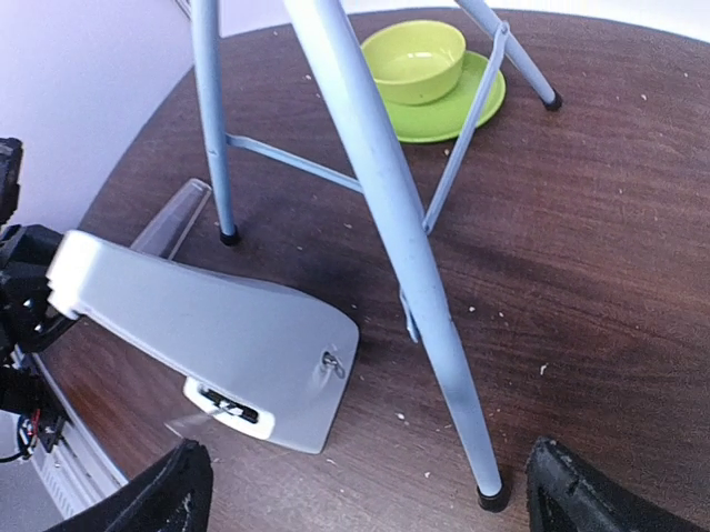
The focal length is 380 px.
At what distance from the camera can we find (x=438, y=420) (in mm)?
234

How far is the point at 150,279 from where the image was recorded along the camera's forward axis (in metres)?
0.138

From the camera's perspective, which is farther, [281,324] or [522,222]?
[522,222]

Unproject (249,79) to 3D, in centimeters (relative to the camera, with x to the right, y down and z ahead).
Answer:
(-16.7, -29.2, 52.8)

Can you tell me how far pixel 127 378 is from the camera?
1.143ft

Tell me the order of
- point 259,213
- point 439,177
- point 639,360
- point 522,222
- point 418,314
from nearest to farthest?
1. point 418,314
2. point 639,360
3. point 522,222
4. point 439,177
5. point 259,213

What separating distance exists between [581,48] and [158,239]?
1.829ft

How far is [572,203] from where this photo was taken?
0.264 metres

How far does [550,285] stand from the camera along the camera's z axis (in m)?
0.245

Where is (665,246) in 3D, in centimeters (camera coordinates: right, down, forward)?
(23.7, -1.5, 22.0)

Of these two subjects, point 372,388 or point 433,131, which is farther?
point 433,131

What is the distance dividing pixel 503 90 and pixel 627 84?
0.478 feet

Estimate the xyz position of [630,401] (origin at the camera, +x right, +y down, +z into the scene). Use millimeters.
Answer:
(180, 89, 190)

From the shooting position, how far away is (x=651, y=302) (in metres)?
0.210

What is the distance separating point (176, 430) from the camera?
299 mm

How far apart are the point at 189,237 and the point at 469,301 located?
1.018ft

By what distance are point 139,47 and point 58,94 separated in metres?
0.195

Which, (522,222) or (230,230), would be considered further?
(230,230)

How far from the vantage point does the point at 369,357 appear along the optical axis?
270mm

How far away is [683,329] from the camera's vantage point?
19.2 centimetres

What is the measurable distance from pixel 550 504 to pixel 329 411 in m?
0.193

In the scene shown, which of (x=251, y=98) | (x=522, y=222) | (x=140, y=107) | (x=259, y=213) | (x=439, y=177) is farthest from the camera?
(x=140, y=107)

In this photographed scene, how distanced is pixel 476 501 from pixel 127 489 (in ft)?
0.699
